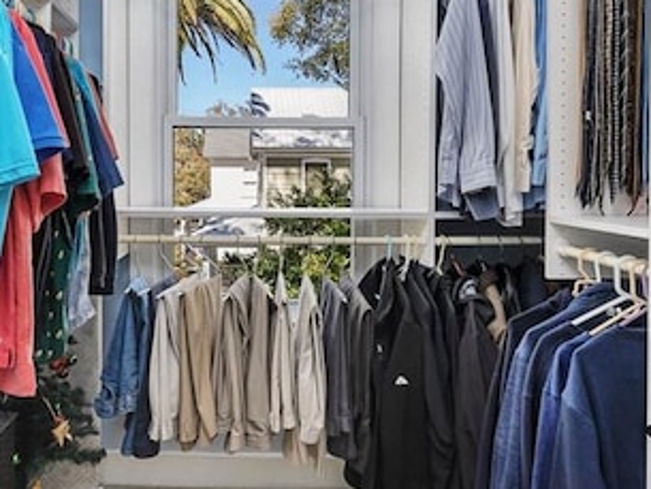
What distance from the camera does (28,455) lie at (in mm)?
1954

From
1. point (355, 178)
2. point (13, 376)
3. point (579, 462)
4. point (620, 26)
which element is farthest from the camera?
point (355, 178)

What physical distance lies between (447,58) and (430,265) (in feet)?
2.47

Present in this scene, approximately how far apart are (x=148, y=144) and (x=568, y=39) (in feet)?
5.25

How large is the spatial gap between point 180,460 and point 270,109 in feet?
5.01

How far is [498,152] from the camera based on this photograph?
2177 millimetres

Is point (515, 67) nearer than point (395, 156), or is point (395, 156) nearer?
point (515, 67)

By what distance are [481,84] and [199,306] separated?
126 centimetres

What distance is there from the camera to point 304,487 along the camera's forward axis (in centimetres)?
254

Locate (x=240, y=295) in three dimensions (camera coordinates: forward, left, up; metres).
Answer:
(2.15, 0.32, -0.18)

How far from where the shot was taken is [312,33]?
2.61m

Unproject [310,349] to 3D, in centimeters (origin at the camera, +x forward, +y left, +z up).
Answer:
(216, 7, -36)

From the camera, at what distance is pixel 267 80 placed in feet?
8.49

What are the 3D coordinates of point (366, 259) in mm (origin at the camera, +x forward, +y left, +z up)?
(2657, -154, -56)

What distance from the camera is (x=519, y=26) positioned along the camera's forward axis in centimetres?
216

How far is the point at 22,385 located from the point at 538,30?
197cm

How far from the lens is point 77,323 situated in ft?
6.03

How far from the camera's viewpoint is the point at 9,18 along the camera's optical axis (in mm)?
1165

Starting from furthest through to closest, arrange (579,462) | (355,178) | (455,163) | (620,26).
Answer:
1. (355,178)
2. (455,163)
3. (620,26)
4. (579,462)

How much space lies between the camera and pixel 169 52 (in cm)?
248

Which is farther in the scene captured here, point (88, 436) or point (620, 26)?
point (88, 436)

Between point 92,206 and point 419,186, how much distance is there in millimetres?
1314

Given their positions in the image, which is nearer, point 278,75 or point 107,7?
point 107,7
